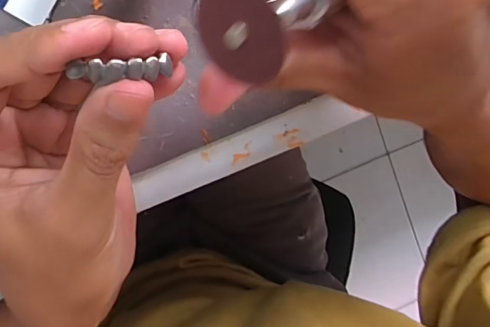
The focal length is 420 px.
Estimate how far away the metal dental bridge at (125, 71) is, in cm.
12.6
